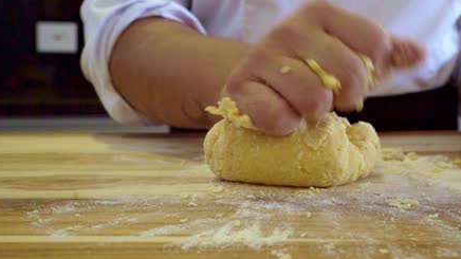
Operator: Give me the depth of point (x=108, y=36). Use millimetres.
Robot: Approximately 833 millimetres.
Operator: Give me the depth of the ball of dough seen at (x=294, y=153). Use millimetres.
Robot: Approximately 602 millimetres.
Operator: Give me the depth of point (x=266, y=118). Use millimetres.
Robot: Approximately 562 millimetres.
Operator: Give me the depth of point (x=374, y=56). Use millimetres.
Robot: Approximately 527 millimetres.
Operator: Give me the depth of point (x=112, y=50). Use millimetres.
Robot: Approximately 839 millimetres.
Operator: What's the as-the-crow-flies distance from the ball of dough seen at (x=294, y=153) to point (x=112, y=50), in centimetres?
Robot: Just about 32.8 centimetres.
